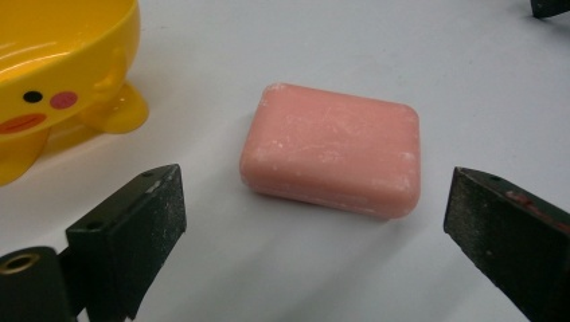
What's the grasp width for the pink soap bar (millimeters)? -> 52 millimetres
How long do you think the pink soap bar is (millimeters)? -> 74 millimetres
